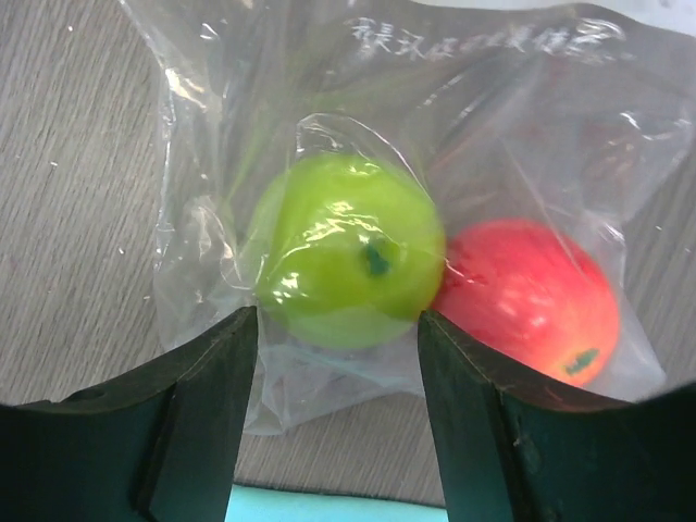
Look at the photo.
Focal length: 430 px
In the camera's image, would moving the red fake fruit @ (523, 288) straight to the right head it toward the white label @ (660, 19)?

yes

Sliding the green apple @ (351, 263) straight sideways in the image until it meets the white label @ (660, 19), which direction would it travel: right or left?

right

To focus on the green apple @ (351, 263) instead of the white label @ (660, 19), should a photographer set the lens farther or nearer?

nearer

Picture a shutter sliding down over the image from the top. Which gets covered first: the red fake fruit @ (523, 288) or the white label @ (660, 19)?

the white label

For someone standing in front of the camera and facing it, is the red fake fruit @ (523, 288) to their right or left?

left

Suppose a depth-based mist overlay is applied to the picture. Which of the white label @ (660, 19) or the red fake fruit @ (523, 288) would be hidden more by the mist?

the white label

